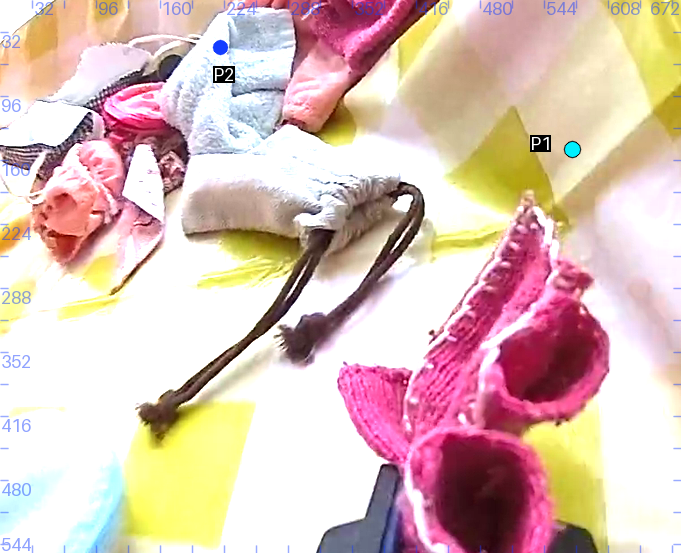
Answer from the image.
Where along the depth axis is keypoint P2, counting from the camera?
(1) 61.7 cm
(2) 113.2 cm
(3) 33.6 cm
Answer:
(3)
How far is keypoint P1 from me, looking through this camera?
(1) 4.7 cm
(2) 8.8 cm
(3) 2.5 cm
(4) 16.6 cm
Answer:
(4)
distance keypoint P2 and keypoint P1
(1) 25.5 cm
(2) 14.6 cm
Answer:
(1)
